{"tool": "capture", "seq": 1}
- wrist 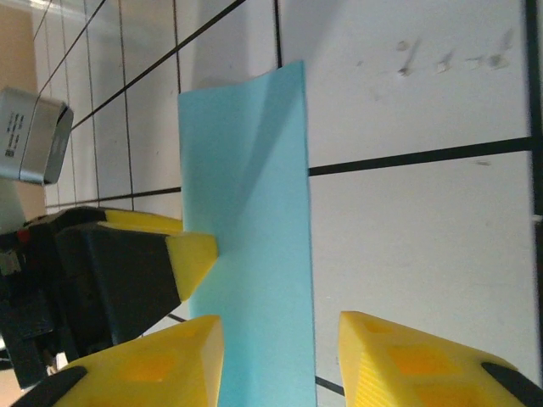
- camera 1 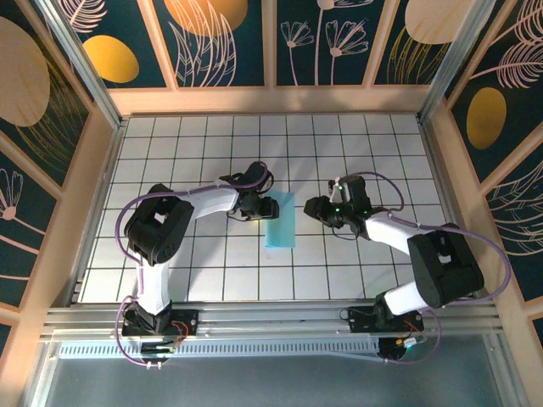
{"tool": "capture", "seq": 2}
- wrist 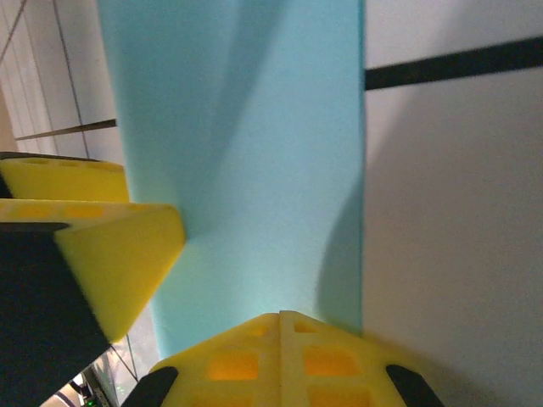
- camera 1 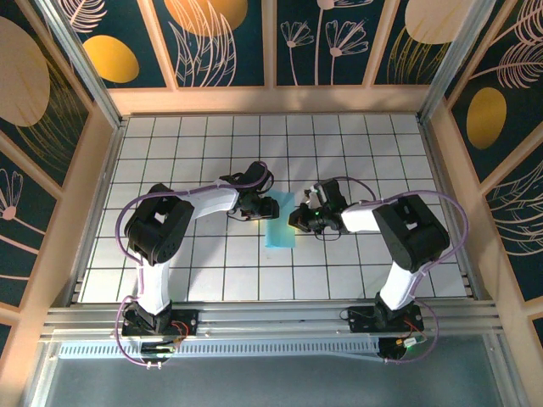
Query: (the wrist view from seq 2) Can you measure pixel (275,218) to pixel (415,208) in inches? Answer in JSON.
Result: {"answer_in": 1.6}
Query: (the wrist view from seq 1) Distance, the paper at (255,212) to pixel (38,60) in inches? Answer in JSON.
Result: {"answer_in": 24.3}
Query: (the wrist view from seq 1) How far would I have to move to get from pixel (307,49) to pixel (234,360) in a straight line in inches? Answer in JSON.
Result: {"answer_in": 7.2}
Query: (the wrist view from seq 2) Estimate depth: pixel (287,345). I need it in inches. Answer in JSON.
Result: {"answer_in": 2.8}
